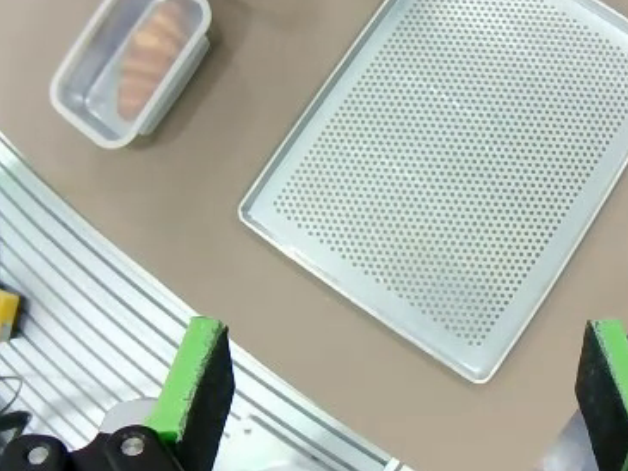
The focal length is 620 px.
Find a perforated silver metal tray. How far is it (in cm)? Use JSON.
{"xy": [437, 183], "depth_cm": 62.7}
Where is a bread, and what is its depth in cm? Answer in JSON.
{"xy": [159, 38], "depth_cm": 63.3}
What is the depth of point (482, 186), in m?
0.624
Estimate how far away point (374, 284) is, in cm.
61.3
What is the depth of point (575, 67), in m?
0.640
